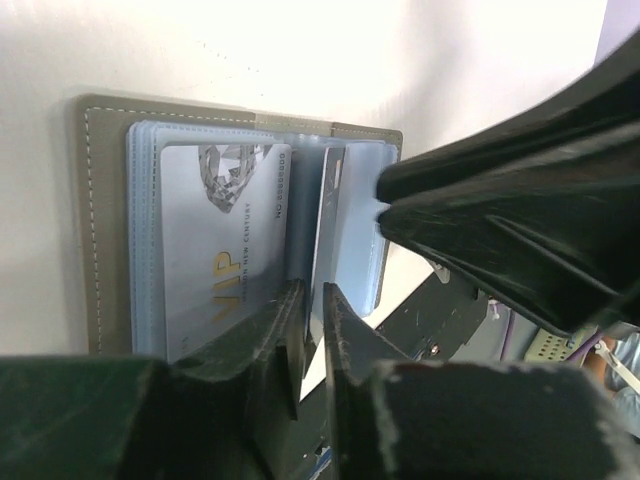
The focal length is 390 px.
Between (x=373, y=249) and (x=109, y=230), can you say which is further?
(x=373, y=249)

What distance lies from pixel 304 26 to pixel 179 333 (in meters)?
0.12

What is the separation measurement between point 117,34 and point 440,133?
19.7 cm

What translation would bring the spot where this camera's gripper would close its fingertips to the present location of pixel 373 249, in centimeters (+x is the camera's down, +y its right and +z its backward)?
(-1.3, 3.0, -5.6)

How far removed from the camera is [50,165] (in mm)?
100

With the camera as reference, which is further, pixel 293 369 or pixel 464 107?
pixel 464 107

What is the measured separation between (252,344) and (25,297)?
0.222 feet

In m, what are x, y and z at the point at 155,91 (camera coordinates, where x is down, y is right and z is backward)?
(-0.045, -0.050, -0.114)

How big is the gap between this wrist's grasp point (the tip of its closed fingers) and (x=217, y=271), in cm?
3.6

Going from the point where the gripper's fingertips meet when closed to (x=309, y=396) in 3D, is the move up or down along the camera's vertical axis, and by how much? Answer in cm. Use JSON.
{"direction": "down", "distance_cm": 7.0}

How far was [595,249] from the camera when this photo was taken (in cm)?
12.9

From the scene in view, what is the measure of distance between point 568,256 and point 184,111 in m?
0.14

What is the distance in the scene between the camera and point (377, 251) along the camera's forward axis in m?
0.21

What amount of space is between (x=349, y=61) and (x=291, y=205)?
7.0 centimetres

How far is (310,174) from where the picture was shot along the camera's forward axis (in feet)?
0.53

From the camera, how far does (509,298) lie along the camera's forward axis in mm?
139

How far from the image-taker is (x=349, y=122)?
18.2 centimetres

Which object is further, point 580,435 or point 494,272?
point 494,272

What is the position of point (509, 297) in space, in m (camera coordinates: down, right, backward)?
(0.019, 0.066, -0.139)

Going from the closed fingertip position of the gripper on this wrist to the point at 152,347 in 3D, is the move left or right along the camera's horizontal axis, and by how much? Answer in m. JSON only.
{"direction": "left", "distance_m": 0.052}

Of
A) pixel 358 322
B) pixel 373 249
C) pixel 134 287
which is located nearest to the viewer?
pixel 358 322

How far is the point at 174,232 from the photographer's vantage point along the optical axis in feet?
0.39

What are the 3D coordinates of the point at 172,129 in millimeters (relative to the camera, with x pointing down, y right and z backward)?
(-33, -44, -113)

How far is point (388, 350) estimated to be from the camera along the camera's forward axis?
3.20 inches

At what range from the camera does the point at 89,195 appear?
0.11m

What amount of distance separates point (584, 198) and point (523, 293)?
3.8 cm

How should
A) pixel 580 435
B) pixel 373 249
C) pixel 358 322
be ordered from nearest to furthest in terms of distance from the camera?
pixel 580 435, pixel 358 322, pixel 373 249
